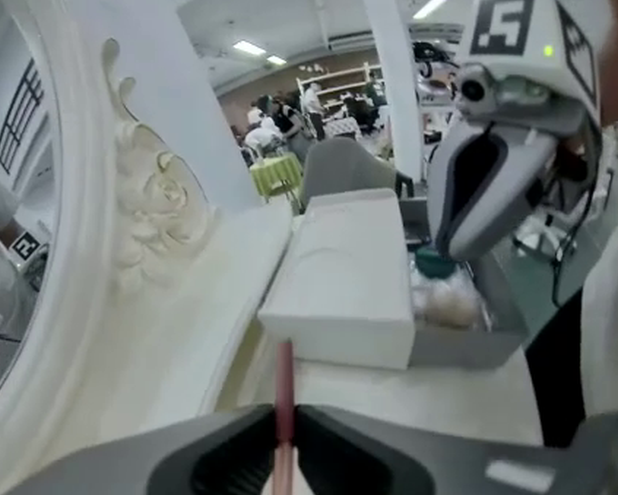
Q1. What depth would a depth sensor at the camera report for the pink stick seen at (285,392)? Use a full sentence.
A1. The pink stick seen at (285,392) appears at a camera distance of 3.8 in.

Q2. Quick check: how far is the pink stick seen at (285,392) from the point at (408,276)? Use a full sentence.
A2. The 3D distance between the pink stick seen at (285,392) and the point at (408,276) comes to 6.3 in.

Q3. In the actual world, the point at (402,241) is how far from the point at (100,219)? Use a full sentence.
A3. The point at (402,241) and the point at (100,219) sit about 12.6 in from each other.

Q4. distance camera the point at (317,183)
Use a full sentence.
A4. From the lens, the point at (317,183) is about 43.8 in away.

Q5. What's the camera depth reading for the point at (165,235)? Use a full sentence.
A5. The point at (165,235) has a depth from the camera of 9.8 in.

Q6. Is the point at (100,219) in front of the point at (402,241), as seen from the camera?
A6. Yes

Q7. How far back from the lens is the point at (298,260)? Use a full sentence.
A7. The distance from the camera to the point at (298,260) is 10.4 in.

